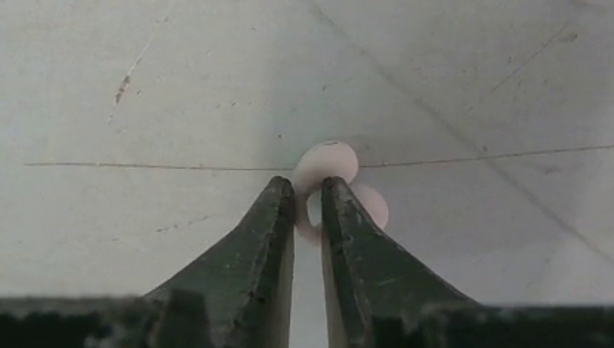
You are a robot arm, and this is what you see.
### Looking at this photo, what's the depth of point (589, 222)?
About 19.3 cm.

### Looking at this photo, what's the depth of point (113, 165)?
About 14.5 cm.

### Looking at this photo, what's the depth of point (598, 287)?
About 20.9 cm.

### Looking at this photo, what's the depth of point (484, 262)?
About 19.0 cm.

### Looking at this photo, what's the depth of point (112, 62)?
About 13.3 cm.

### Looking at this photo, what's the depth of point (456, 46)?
About 15.2 cm.

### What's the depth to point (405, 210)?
Depth: 17.3 cm.

